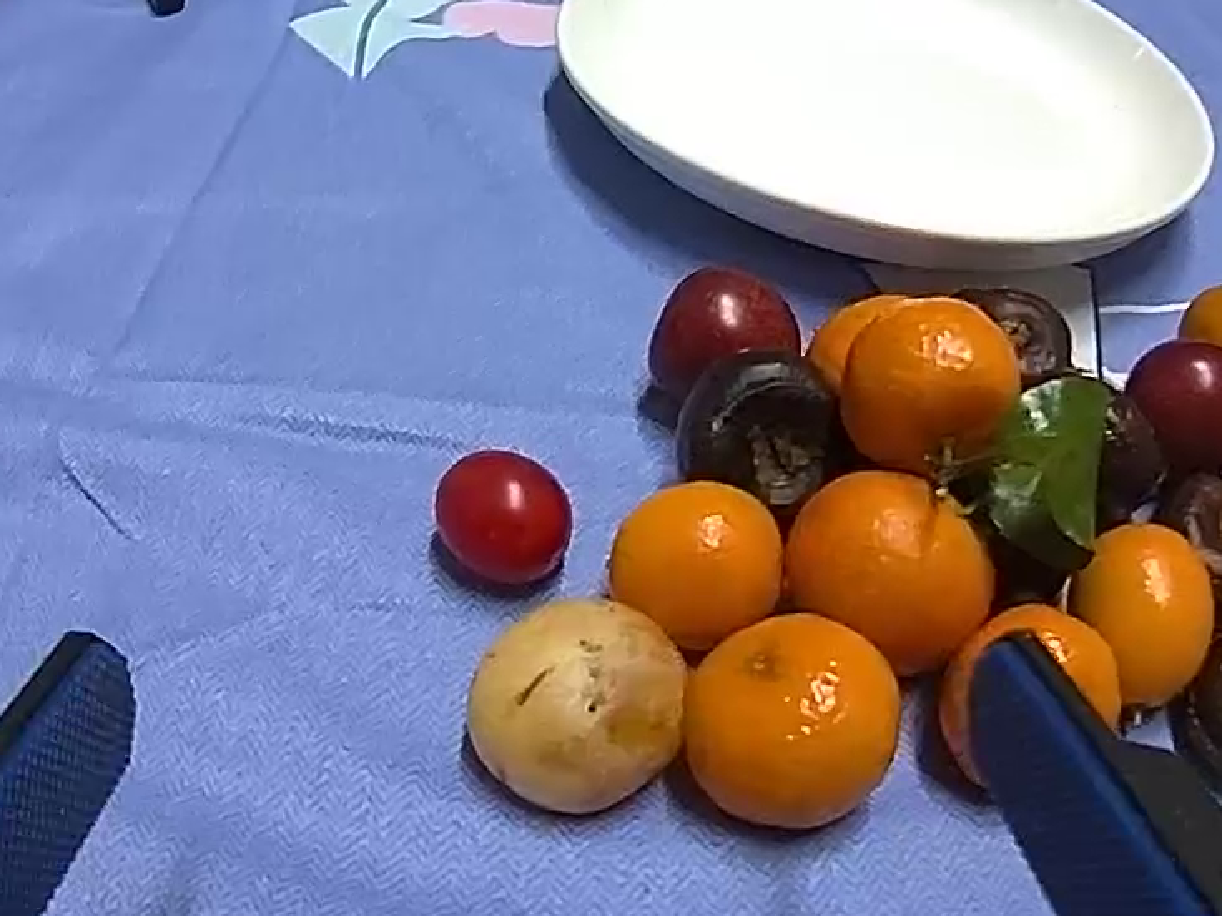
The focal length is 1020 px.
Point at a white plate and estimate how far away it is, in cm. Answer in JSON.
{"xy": [872, 93], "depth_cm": 39.0}
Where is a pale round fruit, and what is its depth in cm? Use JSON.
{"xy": [576, 694], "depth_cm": 17.6}
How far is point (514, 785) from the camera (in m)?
0.18
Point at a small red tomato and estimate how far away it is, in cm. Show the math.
Location: (501, 514)
Endpoints: (434, 518), (571, 518)
Apparent size = 571 − 434 = 137 px
Actual size ≈ 3.0 cm
Depth = focal length × actual size ÷ apparent size = 1020 × 3.0 ÷ 137 = 22.3 cm
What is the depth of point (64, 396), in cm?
27.3
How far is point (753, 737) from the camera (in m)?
0.17
